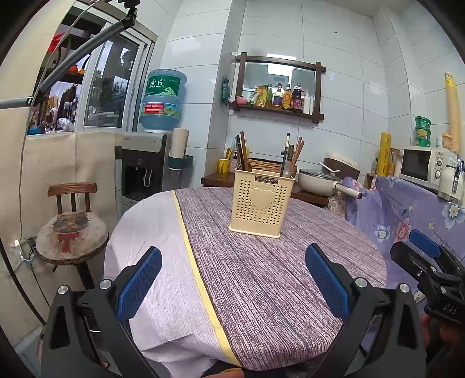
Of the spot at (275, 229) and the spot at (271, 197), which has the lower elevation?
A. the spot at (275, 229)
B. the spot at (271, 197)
A.
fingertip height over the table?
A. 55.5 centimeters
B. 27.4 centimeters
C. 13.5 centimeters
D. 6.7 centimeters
C.
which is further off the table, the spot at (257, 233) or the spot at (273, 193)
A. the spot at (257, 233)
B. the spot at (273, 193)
B.
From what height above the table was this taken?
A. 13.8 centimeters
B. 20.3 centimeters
B.
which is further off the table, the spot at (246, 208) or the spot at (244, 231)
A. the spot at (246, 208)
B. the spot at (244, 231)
A.
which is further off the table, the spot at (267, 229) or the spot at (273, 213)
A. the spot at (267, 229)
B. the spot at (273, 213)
B.
